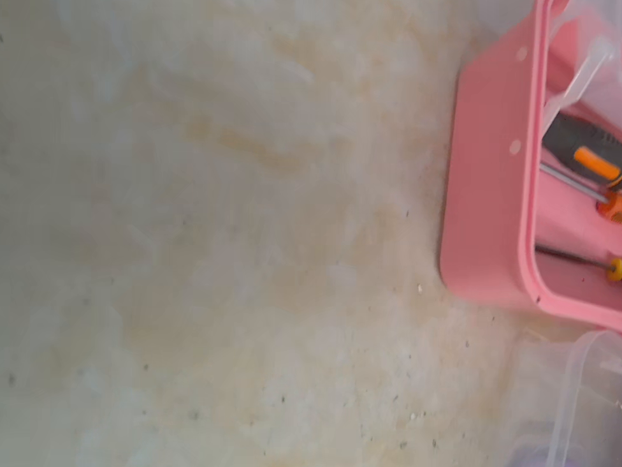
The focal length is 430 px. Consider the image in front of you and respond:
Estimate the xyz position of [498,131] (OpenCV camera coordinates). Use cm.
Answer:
(9.7, -4.9, 20.7)

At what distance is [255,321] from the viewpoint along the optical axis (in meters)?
0.20

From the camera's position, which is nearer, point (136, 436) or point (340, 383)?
point (136, 436)

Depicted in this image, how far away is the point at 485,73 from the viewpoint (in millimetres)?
227

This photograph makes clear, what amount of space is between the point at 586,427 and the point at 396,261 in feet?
0.65

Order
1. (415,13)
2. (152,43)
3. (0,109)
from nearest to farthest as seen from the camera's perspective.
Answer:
(0,109), (152,43), (415,13)

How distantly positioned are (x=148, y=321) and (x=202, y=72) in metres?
0.10

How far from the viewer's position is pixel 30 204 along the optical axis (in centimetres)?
17.2

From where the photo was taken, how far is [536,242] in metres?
0.27

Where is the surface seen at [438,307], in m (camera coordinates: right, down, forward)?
(0.073, 0.040, 0.232)

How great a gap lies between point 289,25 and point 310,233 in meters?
0.09

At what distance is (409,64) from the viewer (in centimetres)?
24.3

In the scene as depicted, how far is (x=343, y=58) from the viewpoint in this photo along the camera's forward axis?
22.6 centimetres

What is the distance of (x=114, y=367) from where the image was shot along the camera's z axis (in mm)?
174

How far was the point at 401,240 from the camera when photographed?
228 millimetres

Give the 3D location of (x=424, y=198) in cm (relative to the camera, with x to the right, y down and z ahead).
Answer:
(6.6, -1.8, 23.7)

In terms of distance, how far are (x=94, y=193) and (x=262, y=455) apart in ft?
0.38

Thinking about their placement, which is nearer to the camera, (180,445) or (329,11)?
(180,445)

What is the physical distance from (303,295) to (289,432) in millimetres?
57

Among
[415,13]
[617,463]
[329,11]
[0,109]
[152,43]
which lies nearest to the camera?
[0,109]

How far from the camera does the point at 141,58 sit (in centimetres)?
19.1

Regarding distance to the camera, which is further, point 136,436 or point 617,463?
point 617,463

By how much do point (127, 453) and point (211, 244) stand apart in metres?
0.08
